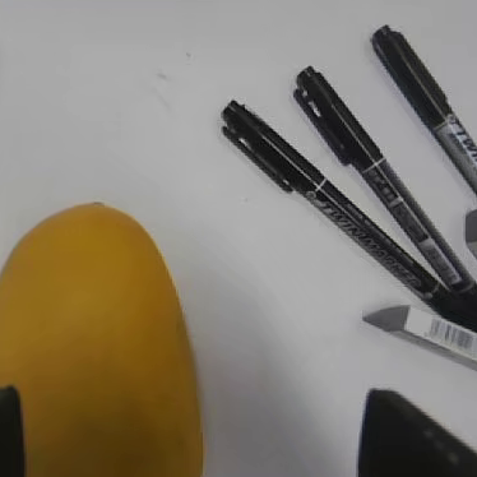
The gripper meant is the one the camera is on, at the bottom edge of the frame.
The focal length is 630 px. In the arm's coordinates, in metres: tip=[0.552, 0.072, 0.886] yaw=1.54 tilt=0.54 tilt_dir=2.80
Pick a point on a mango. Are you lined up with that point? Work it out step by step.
Mango: pixel (93, 392)
Spot straight below the gripper: (145, 417)
Gap right in the image ≈ -0.015 m
Gap up in the image ≈ 0.008 m
Image right, in the arm's axes = (cos(yaw), sin(yaw)) = (cos(1.54), sin(1.54)) = (0.031, 1.000)
Image up, in the arm's axes = (-sin(yaw), cos(yaw)) = (-1.000, 0.031)
Move = gap right * image right + gap up * image up = -0.015 * (0.031, 1.000) + 0.008 * (-1.000, 0.031) = (-0.008, -0.015) m
Target = tip + move = (0.552, 0.072) + (-0.008, -0.015) = (0.544, 0.057) m
Distance to move = sqrt((-0.008)^2 + (-0.015)^2) = 0.017 m
Lined up (within 0.02 m)? 0.017 < 0.02, so yes
